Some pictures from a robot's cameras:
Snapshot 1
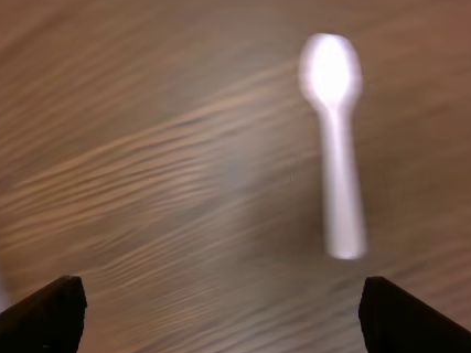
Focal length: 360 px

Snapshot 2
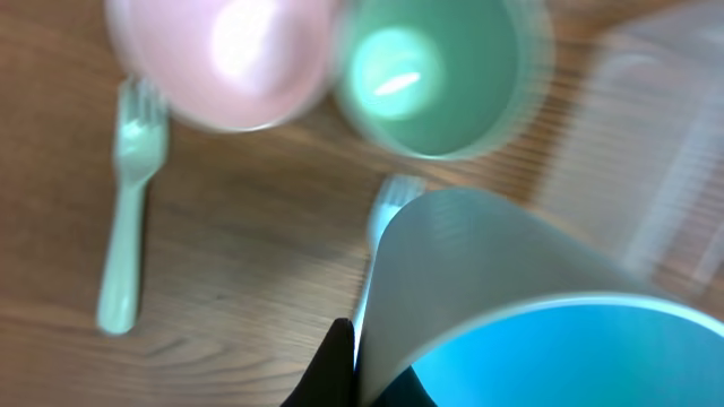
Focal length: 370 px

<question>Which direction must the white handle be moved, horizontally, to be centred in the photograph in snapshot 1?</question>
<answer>Left</answer>
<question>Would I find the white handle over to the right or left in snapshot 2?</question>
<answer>Left</answer>
